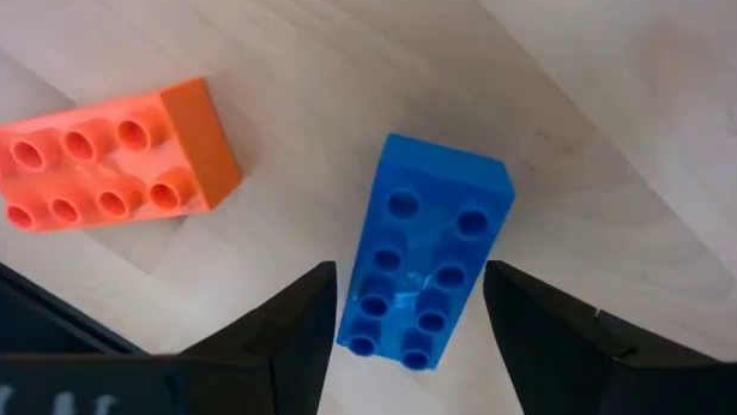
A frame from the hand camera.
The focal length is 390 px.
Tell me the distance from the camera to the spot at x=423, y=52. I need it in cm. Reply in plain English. The distance between the lens and the spot at x=423, y=52 is 9.2cm.
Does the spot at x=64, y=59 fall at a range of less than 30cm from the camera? yes
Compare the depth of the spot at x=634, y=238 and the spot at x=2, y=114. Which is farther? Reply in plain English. Given the spot at x=634, y=238 and the spot at x=2, y=114, the farther one from the lens is the spot at x=2, y=114.
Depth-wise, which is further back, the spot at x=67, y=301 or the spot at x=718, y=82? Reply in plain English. Of the spot at x=67, y=301 and the spot at x=718, y=82, the one farther from the camera is the spot at x=67, y=301.
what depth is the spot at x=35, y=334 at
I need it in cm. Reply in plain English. In camera coordinates, the spot at x=35, y=334 has a depth of 17.5cm.
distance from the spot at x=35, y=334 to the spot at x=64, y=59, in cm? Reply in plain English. The real-world distance between the spot at x=35, y=334 and the spot at x=64, y=59 is approximately 13.4cm.
